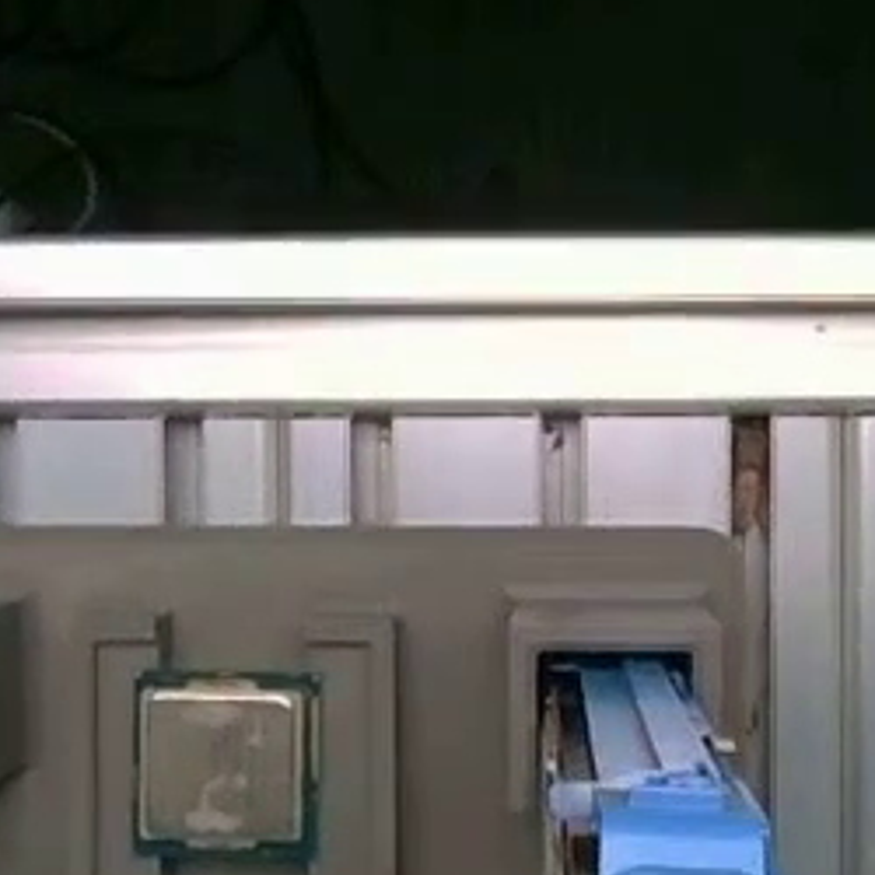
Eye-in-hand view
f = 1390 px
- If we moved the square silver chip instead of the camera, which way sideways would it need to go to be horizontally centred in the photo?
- Right.
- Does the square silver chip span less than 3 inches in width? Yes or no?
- Yes.
